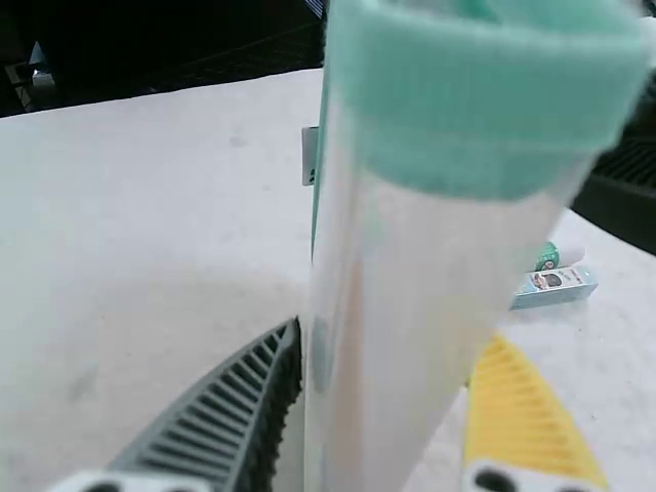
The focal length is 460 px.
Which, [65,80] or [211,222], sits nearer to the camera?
[211,222]

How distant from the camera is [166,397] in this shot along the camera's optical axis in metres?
0.244

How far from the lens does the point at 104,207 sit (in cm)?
34.3

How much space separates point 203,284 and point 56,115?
255 millimetres

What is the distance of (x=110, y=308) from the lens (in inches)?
11.10

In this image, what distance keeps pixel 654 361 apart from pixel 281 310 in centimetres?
21.8

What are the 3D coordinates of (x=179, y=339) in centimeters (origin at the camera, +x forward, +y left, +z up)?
(26.8, 8.5, -5.4)

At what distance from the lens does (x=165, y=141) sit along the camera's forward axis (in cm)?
40.0

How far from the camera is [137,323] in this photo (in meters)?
0.275

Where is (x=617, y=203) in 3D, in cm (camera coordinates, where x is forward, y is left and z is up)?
(12.3, -7.6, 1.1)

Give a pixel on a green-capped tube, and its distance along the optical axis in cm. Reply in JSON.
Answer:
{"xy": [554, 255], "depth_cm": 29.6}

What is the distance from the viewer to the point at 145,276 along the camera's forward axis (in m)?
0.300

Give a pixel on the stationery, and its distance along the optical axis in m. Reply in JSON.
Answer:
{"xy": [554, 286], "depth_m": 0.280}

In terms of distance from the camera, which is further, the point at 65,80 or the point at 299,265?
the point at 65,80

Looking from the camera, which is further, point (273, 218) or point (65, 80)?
point (65, 80)

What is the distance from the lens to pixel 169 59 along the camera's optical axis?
2.089 ft

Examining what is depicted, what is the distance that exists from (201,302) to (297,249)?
0.073 meters

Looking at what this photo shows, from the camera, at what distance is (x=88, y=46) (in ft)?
2.023

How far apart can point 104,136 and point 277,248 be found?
204mm
